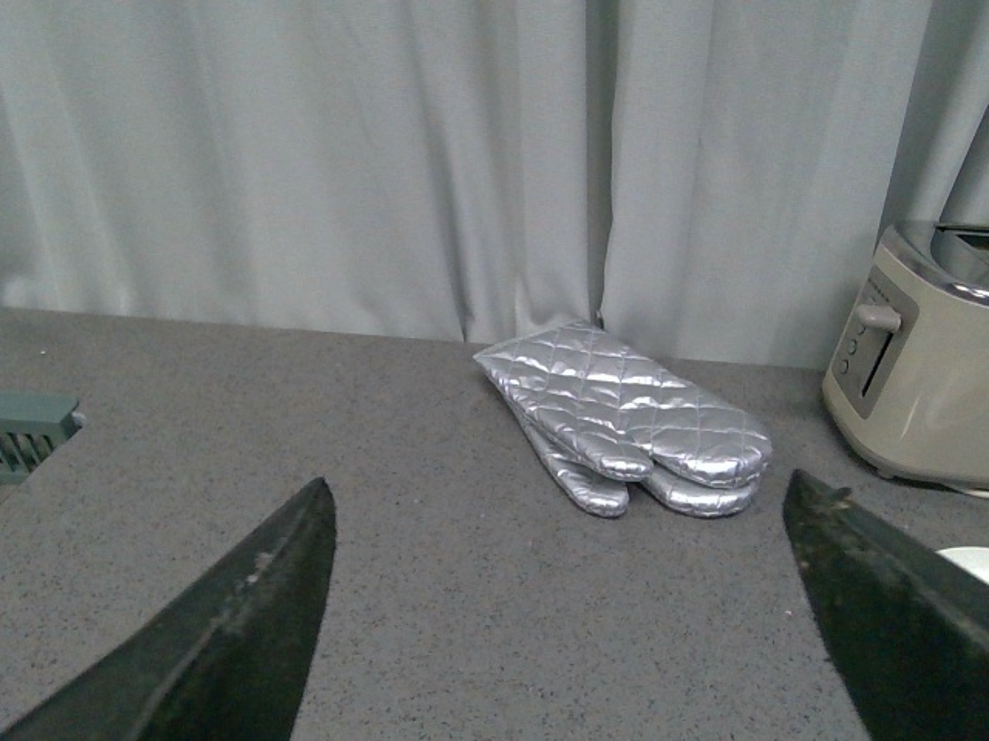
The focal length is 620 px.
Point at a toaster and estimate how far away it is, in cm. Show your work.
Location: (904, 389)
Edges: (905, 223), (905, 477)
Size in the image = 477 - 223 = 254 px
True size: about 21.8 cm
Depth = focal length * true size / size in the image = 620 * 21.8 / 254 = 53.2 cm
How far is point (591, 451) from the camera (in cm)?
48.2
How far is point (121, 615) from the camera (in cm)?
40.0
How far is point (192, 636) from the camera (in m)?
0.07
